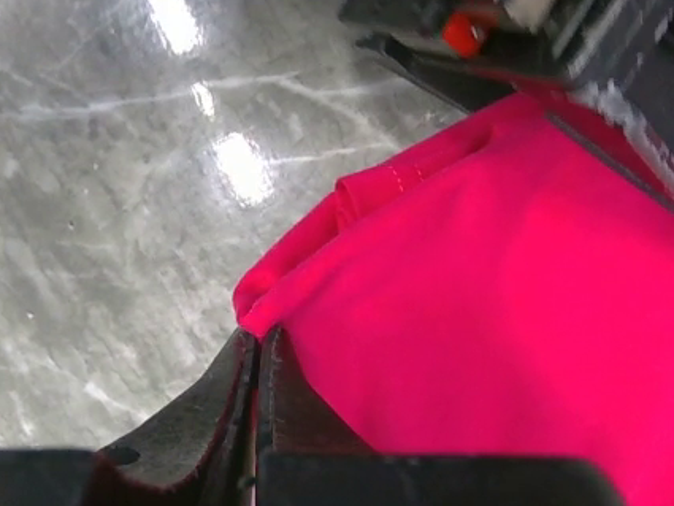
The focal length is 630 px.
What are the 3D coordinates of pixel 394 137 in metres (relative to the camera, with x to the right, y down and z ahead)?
(0.019, -0.040, 0.218)

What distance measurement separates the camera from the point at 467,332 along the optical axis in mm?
175

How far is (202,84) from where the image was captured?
0.224 m

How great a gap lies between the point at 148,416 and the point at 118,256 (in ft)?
0.221

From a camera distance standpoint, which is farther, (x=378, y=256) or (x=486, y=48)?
(x=378, y=256)

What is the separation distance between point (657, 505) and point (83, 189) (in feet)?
0.732

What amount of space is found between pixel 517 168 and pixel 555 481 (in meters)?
0.142

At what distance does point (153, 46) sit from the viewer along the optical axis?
225mm

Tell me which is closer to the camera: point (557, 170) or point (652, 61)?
point (652, 61)

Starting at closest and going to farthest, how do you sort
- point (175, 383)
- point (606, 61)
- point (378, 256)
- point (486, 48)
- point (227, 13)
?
point (606, 61) < point (486, 48) < point (378, 256) < point (227, 13) < point (175, 383)

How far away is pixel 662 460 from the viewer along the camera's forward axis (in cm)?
18.6

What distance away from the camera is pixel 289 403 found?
9.6cm

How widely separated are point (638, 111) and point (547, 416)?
101mm

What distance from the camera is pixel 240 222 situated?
0.757 feet

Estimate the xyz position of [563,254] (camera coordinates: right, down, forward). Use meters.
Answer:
(0.061, 0.001, 0.173)

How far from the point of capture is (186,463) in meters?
0.070

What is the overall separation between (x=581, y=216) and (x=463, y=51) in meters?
0.070

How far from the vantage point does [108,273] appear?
24.2 cm

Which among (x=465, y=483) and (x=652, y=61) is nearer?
(x=465, y=483)

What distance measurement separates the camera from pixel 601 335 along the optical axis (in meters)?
0.179

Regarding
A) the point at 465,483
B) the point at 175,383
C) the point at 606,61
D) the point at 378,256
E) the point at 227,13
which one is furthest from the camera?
the point at 175,383

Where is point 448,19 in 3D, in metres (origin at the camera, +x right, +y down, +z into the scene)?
(0.020, -0.043, 0.119)

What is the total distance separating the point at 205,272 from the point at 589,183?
0.447 ft
